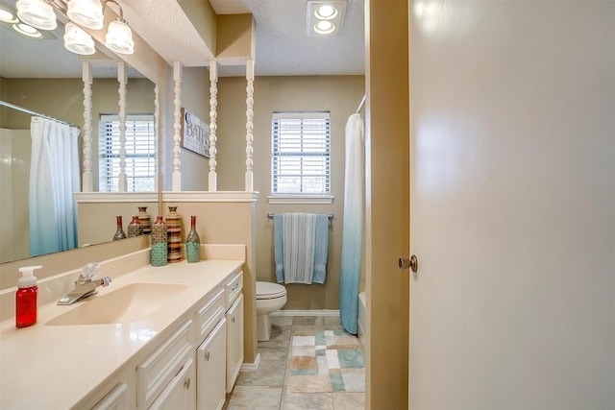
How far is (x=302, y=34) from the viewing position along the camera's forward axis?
205 centimetres

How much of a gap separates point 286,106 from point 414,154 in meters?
2.10

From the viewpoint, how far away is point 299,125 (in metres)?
2.77

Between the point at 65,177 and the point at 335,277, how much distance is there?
7.53 feet

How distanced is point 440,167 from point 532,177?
0.30 meters

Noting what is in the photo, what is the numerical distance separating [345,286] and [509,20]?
221cm

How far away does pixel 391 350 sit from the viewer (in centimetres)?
107

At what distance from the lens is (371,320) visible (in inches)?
42.4

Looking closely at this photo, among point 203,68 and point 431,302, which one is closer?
point 431,302

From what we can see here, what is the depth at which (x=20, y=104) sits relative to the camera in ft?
2.91

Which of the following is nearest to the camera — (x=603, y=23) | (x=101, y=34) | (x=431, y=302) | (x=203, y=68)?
(x=603, y=23)

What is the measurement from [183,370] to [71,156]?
987 millimetres

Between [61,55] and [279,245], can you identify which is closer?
[61,55]

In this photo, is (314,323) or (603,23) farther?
(314,323)

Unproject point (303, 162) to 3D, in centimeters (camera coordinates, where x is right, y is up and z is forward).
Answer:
(-5, 46, 279)

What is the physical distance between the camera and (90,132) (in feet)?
3.86

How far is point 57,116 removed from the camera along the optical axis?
103 cm

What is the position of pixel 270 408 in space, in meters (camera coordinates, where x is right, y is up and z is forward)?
(-0.21, -1.17, 1.48)

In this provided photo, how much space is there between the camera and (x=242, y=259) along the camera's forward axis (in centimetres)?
176

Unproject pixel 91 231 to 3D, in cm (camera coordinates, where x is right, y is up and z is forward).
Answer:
(-101, -13, 121)

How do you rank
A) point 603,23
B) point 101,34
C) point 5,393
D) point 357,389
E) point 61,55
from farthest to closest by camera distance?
point 357,389, point 101,34, point 61,55, point 5,393, point 603,23

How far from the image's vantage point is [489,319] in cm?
50

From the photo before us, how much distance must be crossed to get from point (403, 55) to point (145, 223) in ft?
5.52
